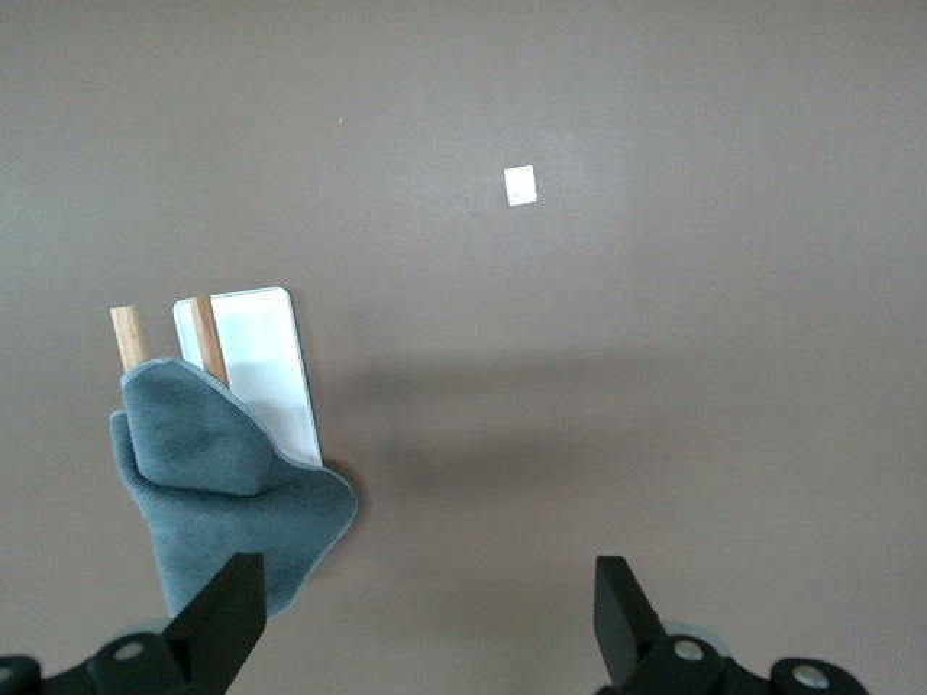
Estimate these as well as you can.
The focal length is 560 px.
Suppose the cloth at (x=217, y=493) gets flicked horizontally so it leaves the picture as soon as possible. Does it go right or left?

Left

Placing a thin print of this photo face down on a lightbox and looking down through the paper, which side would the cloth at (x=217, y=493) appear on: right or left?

Right

